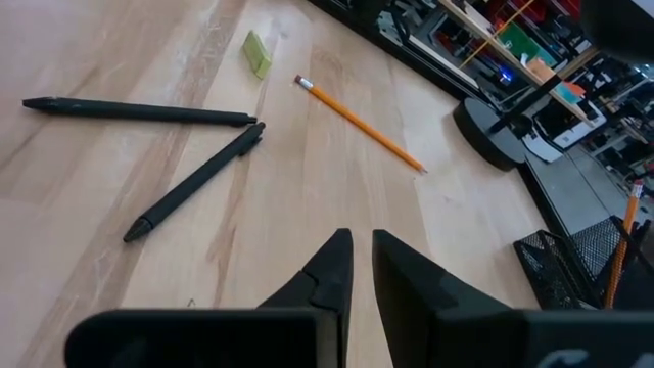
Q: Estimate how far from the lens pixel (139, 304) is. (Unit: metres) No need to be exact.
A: Close to 0.16 metres.
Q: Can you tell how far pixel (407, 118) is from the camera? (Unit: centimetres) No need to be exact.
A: The depth is 47 centimetres.
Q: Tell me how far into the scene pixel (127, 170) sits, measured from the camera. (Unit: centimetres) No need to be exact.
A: The camera is 20 centimetres from pixel (127, 170).
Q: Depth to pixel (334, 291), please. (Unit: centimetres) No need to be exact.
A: Around 6 centimetres.
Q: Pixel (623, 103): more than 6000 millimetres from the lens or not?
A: no
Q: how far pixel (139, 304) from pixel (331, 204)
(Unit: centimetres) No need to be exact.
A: That's roughly 16 centimetres.
